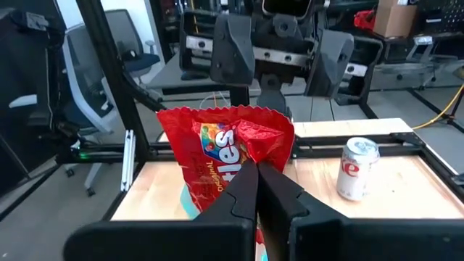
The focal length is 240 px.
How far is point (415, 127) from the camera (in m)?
2.125
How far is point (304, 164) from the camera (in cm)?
60.0
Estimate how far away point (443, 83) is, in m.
2.842
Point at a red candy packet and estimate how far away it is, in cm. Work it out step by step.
Pixel: (220, 136)
Edges: (178, 162), (285, 117)
Apparent span = √((285 − 178)² + (162 − 117)²) = 116 px
Real span ≈ 6.0 cm
Depth = focal length × real span / apparent span = 240 × 6.0 / 116 = 12.4 cm
